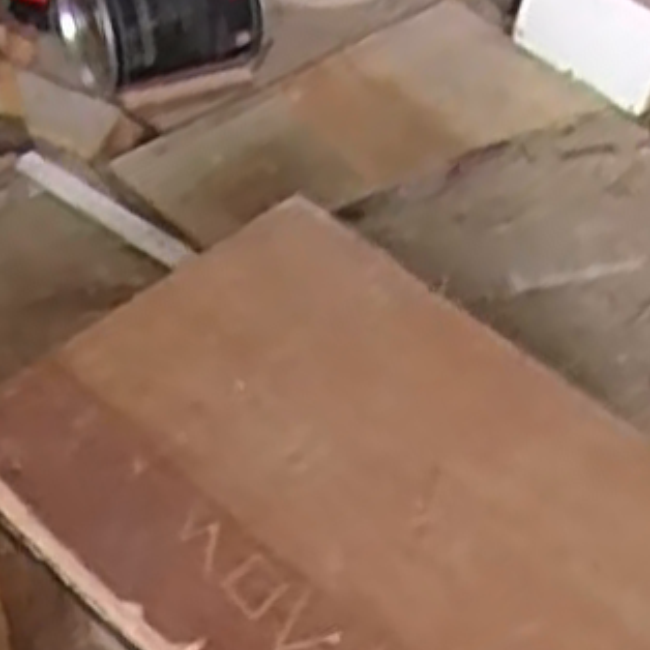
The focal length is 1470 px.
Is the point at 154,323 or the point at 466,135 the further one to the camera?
the point at 466,135

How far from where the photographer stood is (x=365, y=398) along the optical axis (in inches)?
26.01

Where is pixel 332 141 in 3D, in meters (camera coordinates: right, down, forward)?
(0.005, -0.133, 1.070)

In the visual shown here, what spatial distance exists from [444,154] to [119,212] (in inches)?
9.58

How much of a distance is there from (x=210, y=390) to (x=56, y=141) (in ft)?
1.507

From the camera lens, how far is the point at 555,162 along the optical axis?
110.8 centimetres

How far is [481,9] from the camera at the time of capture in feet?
4.000

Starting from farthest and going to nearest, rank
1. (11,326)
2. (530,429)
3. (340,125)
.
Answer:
1. (340,125)
2. (11,326)
3. (530,429)

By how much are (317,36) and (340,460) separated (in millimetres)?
640

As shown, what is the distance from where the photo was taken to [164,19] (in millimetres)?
1079

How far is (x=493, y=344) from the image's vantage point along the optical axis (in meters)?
0.687

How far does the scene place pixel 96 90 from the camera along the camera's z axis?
1.088 meters

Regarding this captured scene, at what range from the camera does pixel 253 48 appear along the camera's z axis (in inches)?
43.58

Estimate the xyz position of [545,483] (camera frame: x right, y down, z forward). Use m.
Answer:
(0.093, 0.067, 0.628)

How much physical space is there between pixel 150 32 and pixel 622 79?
0.356 m

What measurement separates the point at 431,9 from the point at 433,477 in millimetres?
672

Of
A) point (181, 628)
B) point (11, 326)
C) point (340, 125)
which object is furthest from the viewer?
point (340, 125)

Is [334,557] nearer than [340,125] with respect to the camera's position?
Yes

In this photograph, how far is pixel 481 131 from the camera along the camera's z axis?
1104mm

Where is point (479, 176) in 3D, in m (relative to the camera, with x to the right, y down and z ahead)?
(0.112, -0.108, 1.079)

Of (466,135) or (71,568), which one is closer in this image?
(71,568)

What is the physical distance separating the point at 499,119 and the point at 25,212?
360mm

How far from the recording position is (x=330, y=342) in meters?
0.684
